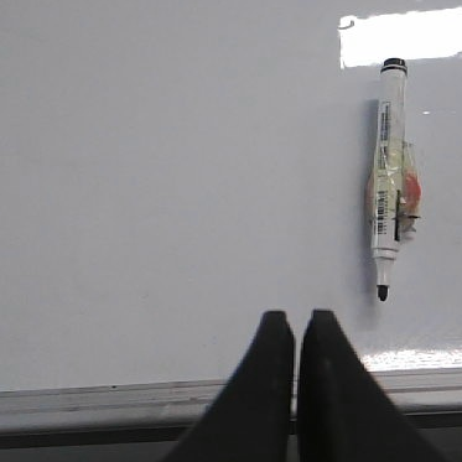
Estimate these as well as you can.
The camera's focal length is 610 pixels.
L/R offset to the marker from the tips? Right by 5.3 cm
